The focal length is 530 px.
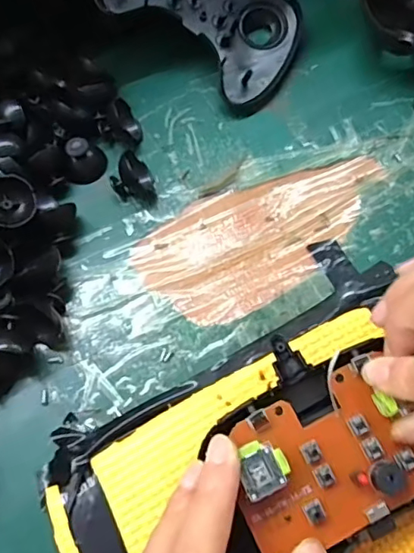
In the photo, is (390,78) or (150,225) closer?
(150,225)

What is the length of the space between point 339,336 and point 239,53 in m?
0.20

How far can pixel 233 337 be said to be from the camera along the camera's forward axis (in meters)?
0.27

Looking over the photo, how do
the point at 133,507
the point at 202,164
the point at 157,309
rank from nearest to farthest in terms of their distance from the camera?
1. the point at 133,507
2. the point at 157,309
3. the point at 202,164

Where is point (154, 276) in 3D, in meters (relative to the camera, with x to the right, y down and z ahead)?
(-0.028, 0.000, 0.287)

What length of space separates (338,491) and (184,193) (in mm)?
176

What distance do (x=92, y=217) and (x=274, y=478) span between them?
6.86 inches

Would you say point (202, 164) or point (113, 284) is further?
point (202, 164)

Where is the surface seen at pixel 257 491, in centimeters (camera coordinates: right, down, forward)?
(1.9, 8.0, 20.1)

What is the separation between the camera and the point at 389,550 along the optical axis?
0.716 ft

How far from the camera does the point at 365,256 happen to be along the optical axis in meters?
0.29

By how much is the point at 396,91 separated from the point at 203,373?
215mm

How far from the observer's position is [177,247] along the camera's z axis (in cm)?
29.5

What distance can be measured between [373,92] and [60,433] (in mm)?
270

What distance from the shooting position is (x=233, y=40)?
344 mm

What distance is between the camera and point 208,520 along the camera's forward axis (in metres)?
0.19

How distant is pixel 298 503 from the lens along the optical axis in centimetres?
21.1

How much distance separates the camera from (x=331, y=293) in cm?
27.9

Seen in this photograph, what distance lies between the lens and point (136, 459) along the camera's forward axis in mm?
237

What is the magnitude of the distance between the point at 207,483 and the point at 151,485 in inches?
1.81

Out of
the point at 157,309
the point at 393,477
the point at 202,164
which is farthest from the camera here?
the point at 202,164

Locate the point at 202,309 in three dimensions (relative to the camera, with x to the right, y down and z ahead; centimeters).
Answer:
(-0.2, 1.7, 27.9)

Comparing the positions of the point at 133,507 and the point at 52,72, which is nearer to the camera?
the point at 133,507
